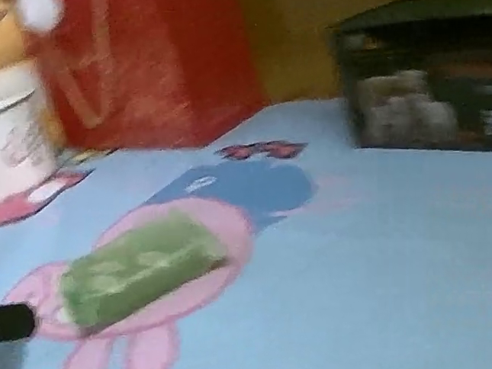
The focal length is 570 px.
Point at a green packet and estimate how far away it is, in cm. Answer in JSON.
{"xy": [155, 258], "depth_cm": 28.5}
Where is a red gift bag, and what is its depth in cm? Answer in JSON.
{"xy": [146, 62], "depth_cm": 45.9}
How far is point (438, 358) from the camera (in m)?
0.196
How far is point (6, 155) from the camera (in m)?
0.502
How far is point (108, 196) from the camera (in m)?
0.435
